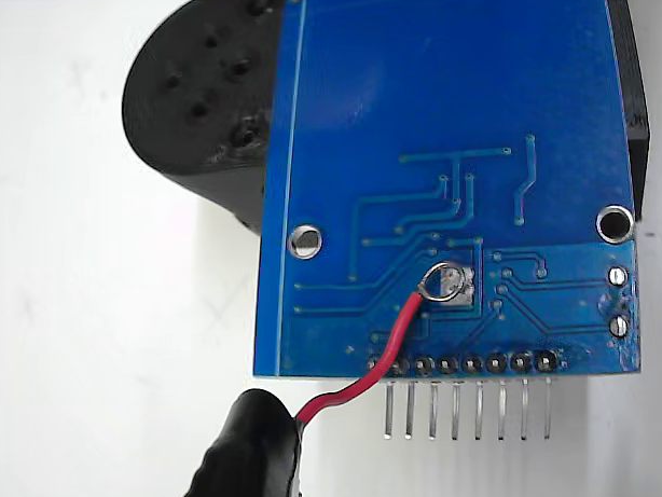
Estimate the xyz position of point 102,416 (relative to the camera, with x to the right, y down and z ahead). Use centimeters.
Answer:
(-9.1, 6.7, 27.5)

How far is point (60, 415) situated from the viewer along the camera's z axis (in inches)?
11.17

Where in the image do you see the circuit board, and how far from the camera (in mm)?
(447, 121), 166 mm

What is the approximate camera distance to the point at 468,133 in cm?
16.3

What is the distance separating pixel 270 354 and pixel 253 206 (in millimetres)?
61

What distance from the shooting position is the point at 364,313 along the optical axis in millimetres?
162

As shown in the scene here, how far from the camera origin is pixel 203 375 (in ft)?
0.860

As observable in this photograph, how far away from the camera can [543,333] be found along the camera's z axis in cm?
14.5

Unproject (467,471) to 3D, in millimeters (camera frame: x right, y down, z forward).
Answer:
(41, 68, 216)

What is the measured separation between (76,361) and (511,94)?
21.0 centimetres

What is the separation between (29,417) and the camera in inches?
11.45

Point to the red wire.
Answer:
(388, 353)

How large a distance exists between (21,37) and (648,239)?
0.337 m

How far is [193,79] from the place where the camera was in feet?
0.666

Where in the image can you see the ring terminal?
(444, 280)

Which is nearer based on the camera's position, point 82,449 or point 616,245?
point 616,245

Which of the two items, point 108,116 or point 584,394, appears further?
point 108,116

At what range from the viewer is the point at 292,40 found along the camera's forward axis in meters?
0.188
